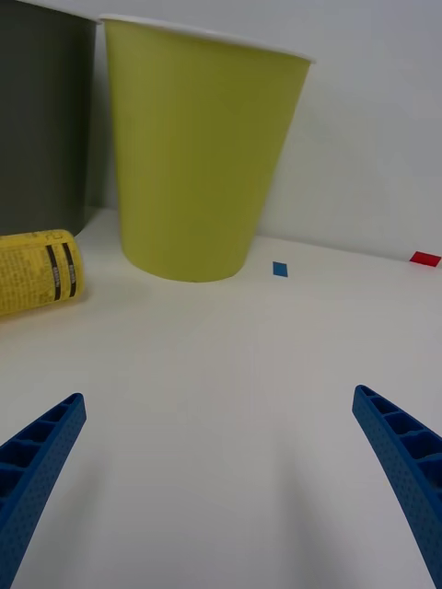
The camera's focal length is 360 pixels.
Q1. closer to camera: the spot at pixel 180,490 or the spot at pixel 111,118?
A1. spot at pixel 180,490

Q2. Need the closer of the spot at pixel 224,236 and the spot at pixel 323,470 to the camera.
A2. spot at pixel 323,470

Q3. Which is nearer to the camera, would you say: the spot at pixel 314,130 or the spot at pixel 68,158?
A3. spot at pixel 68,158

Q4. Tell me the distance between the camera and the spot at pixel 363,236. (in inches)
A4. 21.8

